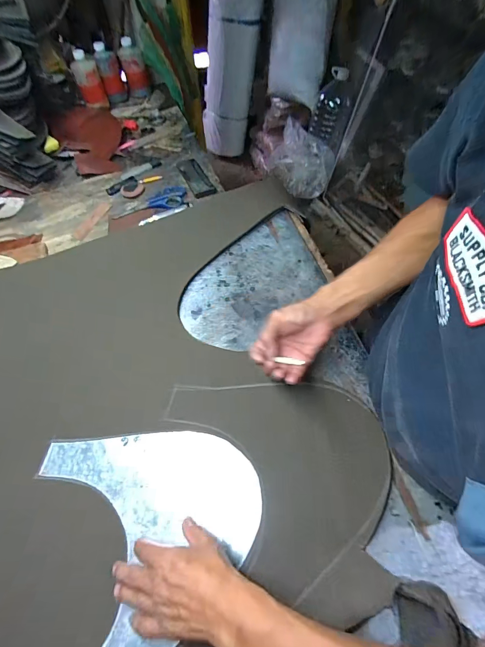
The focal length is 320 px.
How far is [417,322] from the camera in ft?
1.087

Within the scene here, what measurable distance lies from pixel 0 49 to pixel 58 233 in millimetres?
469

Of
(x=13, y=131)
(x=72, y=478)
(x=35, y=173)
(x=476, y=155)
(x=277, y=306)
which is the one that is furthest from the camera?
(x=35, y=173)

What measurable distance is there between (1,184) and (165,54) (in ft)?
2.061

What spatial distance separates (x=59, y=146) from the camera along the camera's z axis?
872 millimetres

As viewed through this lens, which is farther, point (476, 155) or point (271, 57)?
point (271, 57)

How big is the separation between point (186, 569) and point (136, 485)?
5.93 inches

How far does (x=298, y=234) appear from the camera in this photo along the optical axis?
65.3 centimetres

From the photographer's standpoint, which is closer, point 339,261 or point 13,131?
point 13,131

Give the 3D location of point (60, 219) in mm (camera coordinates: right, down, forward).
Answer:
(-437, -251, 773)

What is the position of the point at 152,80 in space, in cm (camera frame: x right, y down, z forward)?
(-28.9, -77.8, 101.0)

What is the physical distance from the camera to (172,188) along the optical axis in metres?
0.779

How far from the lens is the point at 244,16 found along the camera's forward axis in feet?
5.157

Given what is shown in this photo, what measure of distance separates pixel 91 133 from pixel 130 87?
0.836 feet

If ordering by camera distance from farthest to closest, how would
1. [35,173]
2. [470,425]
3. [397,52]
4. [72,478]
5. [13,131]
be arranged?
[397,52] > [35,173] > [13,131] > [72,478] > [470,425]

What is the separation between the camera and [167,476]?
1.506ft

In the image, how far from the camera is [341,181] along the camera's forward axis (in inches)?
73.90

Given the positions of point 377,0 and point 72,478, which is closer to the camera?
point 72,478

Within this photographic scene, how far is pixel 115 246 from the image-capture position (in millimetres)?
717

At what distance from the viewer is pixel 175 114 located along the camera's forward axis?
1.011 m

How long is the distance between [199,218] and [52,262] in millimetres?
327

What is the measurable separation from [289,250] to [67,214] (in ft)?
1.808

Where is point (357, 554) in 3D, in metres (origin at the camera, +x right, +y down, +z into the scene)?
(0.141, 0.283, 0.406)
